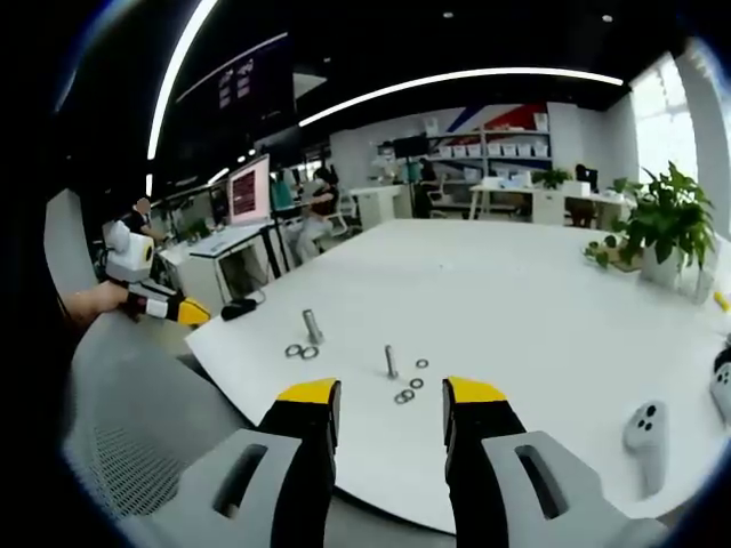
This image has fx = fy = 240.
From where the picture was taken, the surface at column 497, row 383 is about 11.2 inches away.
From where the picture was taken, the surface at column 475, row 223 is about 43.6 inches away.
From where the picture was taken, the surface at column 516, row 389 is about 10.4 inches away.
From where the picture was taken, the surface at column 507, row 169 is about 176.9 inches away.
From where the picture was taken, the surface at column 442, row 228 is about 41.8 inches away.
From where the picture was taken, the surface at column 435, row 235 is about 38.4 inches away.
